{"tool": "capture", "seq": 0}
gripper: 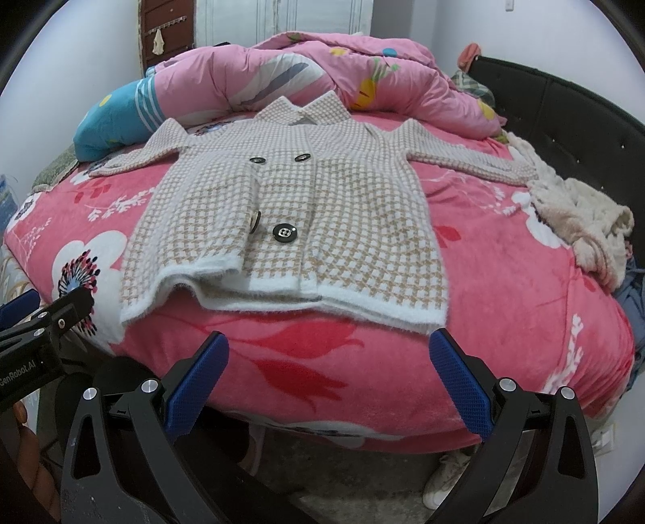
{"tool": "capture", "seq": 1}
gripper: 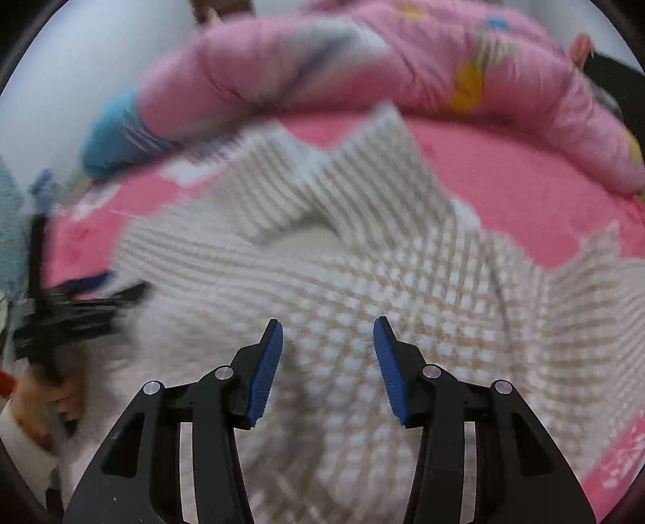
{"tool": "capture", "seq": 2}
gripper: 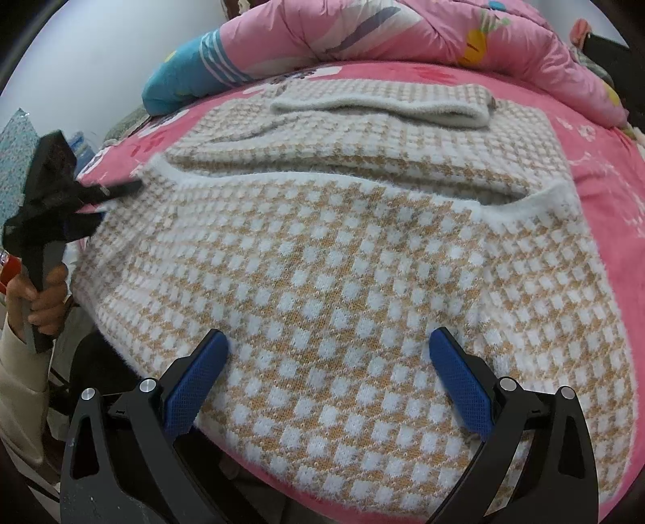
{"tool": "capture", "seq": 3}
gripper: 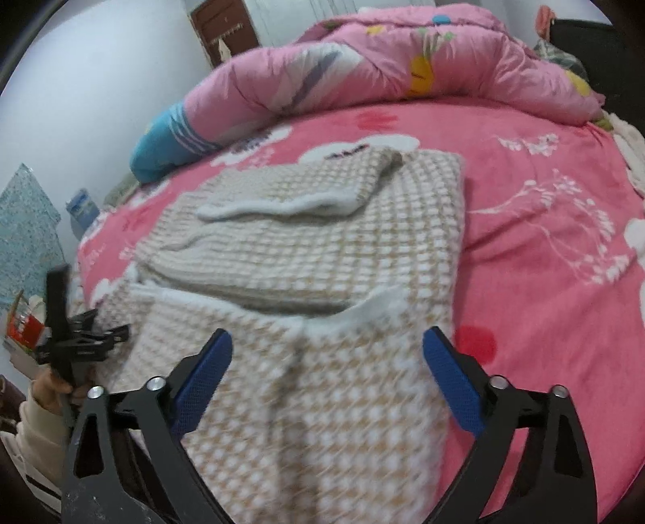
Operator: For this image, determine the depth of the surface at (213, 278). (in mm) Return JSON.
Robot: {"value_mm": 193}
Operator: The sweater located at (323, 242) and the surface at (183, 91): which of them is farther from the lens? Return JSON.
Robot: {"value": "surface at (183, 91)"}
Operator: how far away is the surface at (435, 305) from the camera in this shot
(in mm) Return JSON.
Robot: {"value_mm": 140}
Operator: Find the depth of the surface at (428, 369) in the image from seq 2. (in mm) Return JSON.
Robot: {"value_mm": 92}
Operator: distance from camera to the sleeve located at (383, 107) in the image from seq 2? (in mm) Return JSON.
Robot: {"value_mm": 182}
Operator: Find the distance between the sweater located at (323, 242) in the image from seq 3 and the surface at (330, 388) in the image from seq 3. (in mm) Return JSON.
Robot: {"value_mm": 108}
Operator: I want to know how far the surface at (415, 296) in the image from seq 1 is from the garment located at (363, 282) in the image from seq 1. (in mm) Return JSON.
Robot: {"value_mm": 38}
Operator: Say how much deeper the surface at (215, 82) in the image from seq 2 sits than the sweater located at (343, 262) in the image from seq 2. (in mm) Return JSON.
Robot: {"value_mm": 409}
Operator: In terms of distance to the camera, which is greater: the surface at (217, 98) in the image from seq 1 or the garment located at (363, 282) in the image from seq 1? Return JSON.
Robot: {"value": "surface at (217, 98) in the image from seq 1"}
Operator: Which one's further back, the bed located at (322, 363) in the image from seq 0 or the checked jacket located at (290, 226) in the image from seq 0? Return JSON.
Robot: {"value": "checked jacket"}
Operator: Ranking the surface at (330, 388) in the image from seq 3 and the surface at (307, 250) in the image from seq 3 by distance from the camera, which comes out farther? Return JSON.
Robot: {"value": "surface at (307, 250) in the image from seq 3"}
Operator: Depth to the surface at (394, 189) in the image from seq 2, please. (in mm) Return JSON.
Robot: {"value_mm": 126}
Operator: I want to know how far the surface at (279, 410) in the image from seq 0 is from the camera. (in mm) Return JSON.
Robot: {"value_mm": 208}
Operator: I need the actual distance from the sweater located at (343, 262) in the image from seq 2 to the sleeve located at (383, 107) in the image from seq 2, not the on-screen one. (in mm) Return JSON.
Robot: {"value_mm": 159}
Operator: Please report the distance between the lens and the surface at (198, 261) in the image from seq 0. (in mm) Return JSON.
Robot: {"value_mm": 208}
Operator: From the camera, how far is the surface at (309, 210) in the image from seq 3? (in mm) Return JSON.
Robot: {"value_mm": 218}
